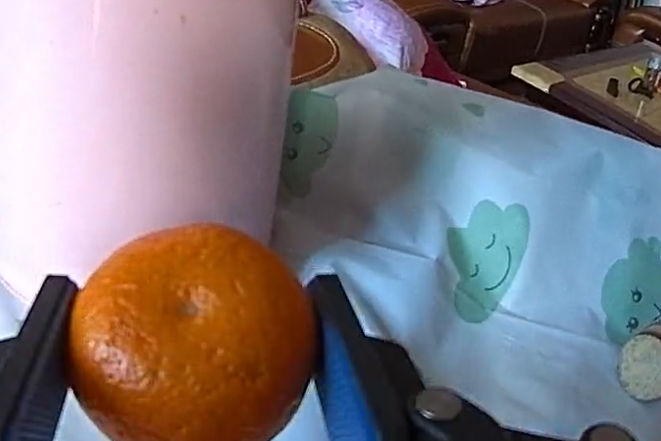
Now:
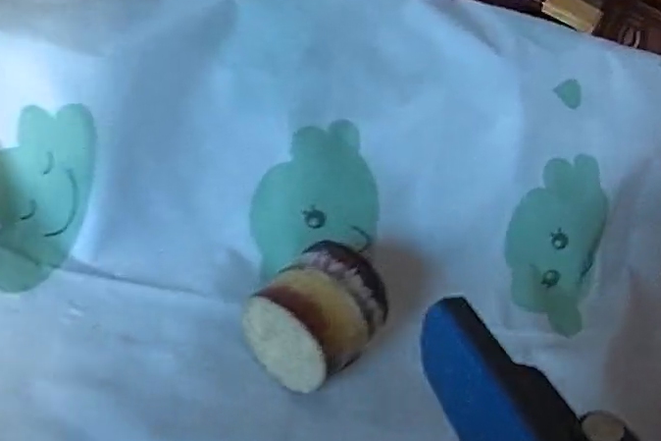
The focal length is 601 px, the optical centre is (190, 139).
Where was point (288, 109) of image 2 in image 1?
[628, 227]
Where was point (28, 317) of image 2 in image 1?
[484, 338]
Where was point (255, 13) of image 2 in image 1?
[612, 163]
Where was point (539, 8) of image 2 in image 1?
out of view
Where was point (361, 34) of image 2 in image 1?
out of view
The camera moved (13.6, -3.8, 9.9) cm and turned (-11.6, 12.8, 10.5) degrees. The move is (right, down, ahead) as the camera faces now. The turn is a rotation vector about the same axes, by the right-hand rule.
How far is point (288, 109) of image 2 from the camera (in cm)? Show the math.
In image 1: (628, 227)
Lens distortion: too large to triangulate
Depth by eye ≈ 20.1 cm
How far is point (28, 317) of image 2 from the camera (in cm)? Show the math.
In image 1: (484, 338)
Lens distortion: too large to triangulate
Depth by eye ≈ 17.6 cm
